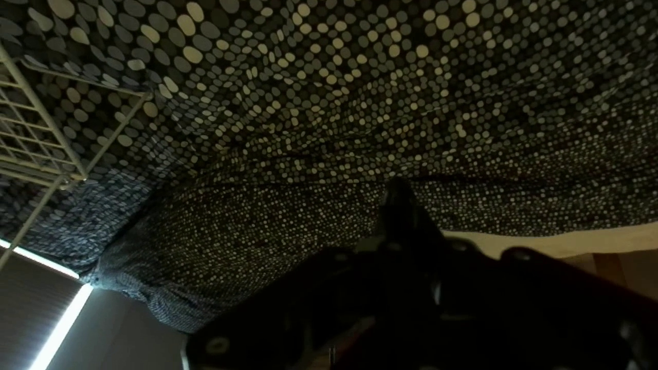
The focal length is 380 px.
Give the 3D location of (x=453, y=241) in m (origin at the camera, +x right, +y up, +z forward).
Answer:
(0.042, -0.019, 0.131)

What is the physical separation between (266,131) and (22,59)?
1.136 feet

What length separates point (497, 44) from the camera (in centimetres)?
37.6

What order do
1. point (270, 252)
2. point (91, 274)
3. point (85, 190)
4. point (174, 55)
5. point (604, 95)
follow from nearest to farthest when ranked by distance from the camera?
point (604, 95)
point (174, 55)
point (270, 252)
point (85, 190)
point (91, 274)

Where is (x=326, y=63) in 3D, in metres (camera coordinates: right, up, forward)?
(-0.006, 0.144, 0.441)

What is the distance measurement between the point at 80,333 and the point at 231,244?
1.118m

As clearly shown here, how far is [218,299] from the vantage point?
2.424 feet

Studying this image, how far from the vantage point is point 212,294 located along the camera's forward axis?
70.7 centimetres

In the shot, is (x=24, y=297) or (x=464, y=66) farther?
(x=24, y=297)

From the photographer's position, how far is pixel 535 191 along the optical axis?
469 mm

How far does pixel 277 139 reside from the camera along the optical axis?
0.548 m

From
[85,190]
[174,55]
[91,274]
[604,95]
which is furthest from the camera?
[91,274]

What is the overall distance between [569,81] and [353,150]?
9.85 inches

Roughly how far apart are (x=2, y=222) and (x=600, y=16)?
131.7cm

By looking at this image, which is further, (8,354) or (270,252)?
(8,354)

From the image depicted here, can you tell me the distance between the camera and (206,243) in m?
0.602

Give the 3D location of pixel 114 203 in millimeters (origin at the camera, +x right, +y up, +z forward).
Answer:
(-461, -35, 800)

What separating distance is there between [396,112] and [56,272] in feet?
4.635

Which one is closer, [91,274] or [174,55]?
[174,55]

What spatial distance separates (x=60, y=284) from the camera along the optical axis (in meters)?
1.330

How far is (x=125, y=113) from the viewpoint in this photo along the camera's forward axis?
1.880ft

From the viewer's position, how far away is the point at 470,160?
0.464 m

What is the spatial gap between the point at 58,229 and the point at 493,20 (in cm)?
107.4
